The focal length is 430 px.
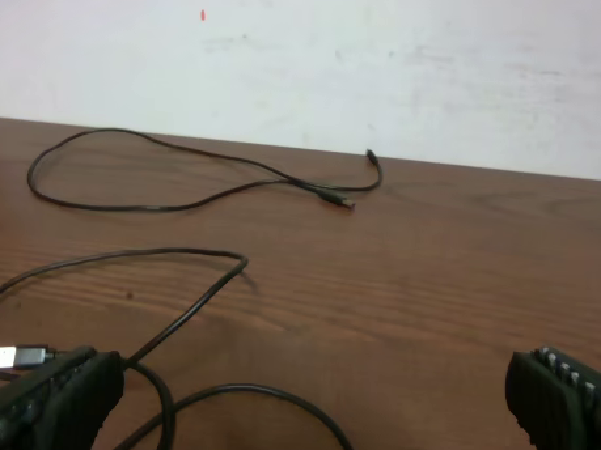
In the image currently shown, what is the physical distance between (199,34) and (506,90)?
40.5 centimetres

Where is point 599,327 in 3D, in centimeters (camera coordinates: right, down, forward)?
(25.0, 8.6, 34.4)

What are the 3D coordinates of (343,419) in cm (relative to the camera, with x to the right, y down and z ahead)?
(2.7, 12.2, 26.6)

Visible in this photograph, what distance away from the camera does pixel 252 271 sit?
38.3cm

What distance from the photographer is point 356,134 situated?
59.4 centimetres

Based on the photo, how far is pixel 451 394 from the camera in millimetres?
284

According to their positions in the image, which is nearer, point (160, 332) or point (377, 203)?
point (160, 332)

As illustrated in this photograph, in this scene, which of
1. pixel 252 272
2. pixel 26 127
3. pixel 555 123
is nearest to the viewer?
pixel 252 272

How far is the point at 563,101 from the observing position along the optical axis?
530mm

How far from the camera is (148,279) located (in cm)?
36.5

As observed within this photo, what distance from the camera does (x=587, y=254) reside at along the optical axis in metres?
0.433

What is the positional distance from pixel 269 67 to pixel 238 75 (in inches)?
1.72

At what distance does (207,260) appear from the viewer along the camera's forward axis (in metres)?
0.392

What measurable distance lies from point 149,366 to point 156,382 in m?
0.015

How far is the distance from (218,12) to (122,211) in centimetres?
28.4

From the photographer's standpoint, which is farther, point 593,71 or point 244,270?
point 593,71

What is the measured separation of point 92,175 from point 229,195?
0.560ft

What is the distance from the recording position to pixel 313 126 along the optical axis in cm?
59.8

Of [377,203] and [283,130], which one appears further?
[283,130]

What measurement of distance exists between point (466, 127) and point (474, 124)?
1.1 cm

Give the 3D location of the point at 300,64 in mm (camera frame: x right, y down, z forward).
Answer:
(0, -211, 558)

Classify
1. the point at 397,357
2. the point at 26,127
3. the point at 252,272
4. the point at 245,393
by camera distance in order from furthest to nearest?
the point at 26,127
the point at 252,272
the point at 397,357
the point at 245,393

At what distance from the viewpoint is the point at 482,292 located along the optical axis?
37.4 cm
